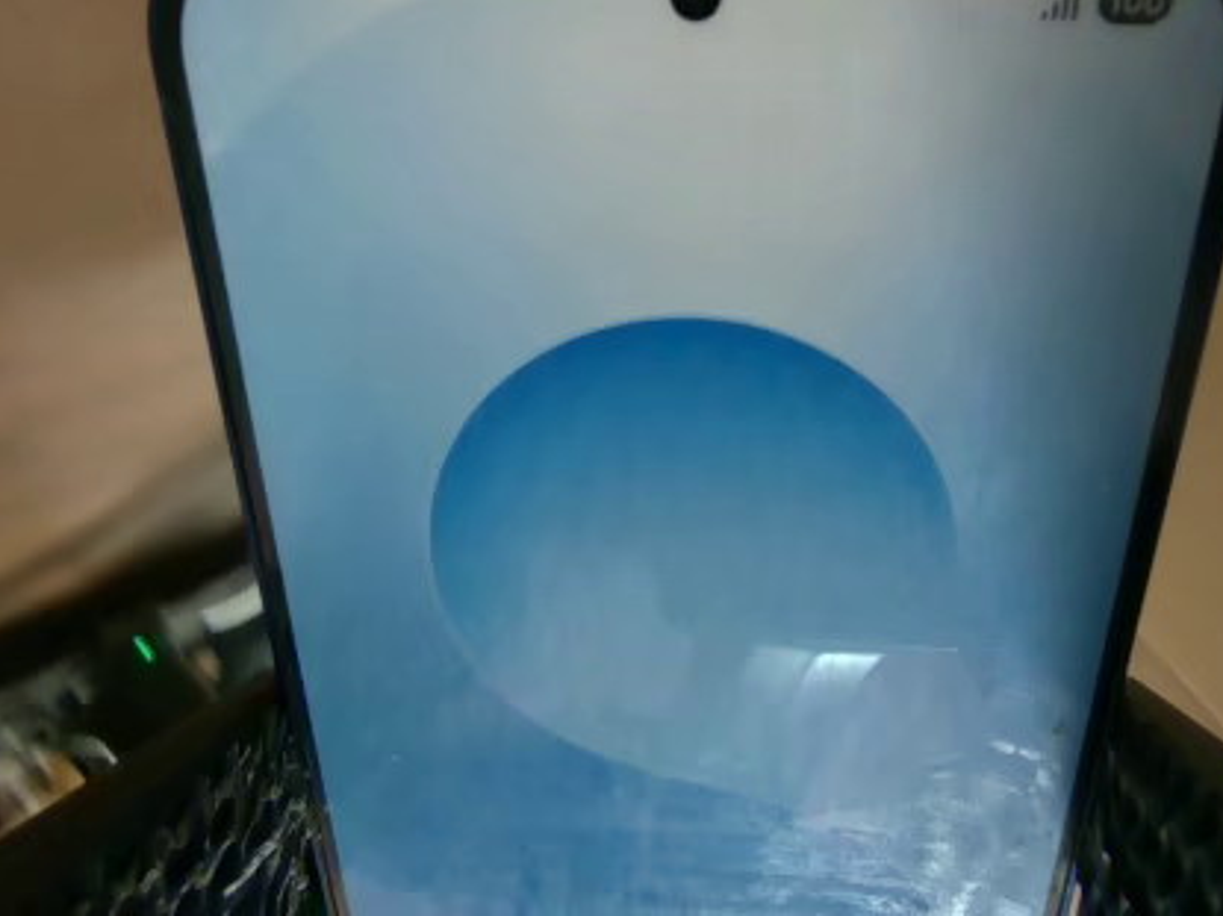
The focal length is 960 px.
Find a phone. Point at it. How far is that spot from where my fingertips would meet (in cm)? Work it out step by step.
Where the fingertips would meet: pixel (695, 725), depth ≈ 9.5 cm
Phone: pixel (708, 207), depth ≈ 7.5 cm
Forward = object depth - fingertip depth = 7.5 - 9.5 = -2.0 cm
Right of the fingertips ≈ 0.1 cm
Down from the fingertips ≈ -4.8 cm
Distance = √(forward² + right² + down²) = √((-2.0)² + 0.1² + (-4.8)²) = 5.2 cm
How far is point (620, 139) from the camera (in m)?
0.07
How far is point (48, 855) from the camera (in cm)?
5.9
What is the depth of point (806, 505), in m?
0.08
